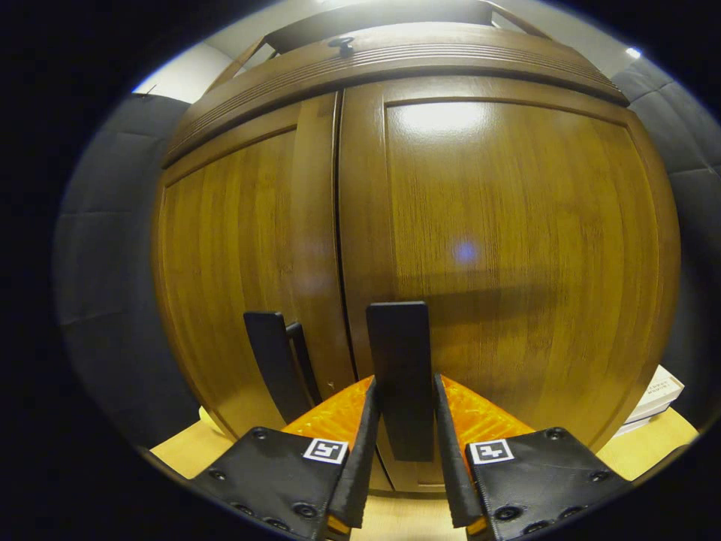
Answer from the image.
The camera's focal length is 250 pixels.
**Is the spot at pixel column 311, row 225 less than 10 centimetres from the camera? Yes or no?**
No.

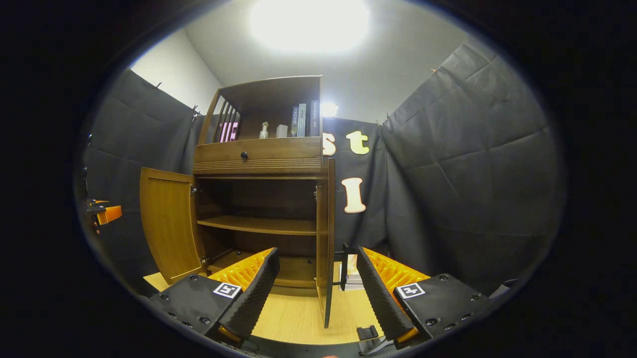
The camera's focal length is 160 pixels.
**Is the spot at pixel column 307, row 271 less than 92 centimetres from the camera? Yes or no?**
Yes.

